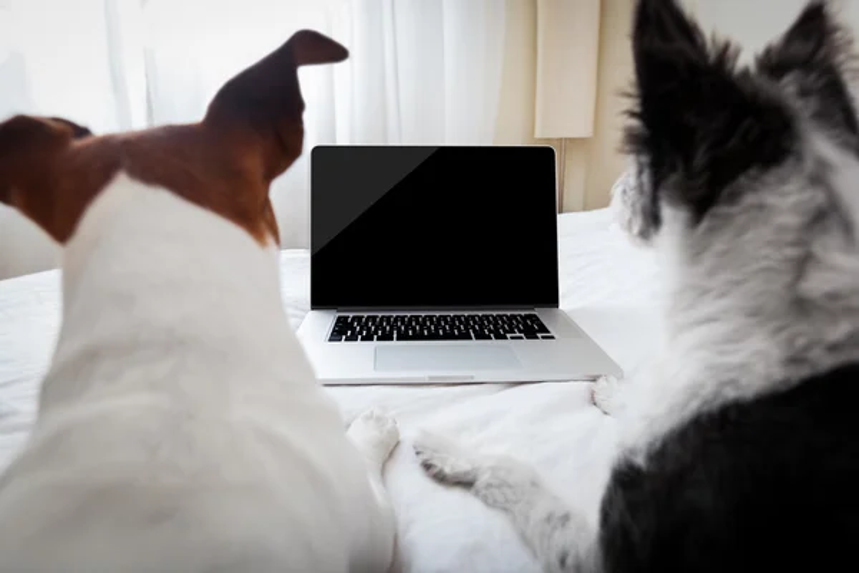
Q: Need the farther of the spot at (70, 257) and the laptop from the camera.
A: The laptop.
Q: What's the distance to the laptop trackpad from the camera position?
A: 84.7 cm.
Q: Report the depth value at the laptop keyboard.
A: 93.7 cm.
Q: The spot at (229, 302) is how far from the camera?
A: 49.3 cm.
